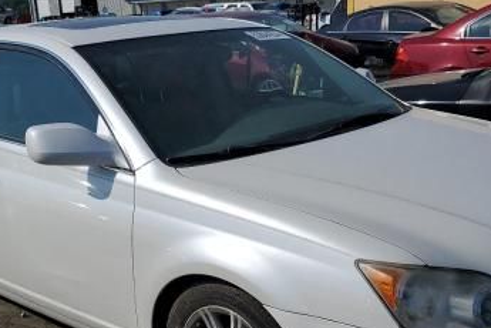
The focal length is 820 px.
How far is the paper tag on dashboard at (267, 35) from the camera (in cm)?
429.7
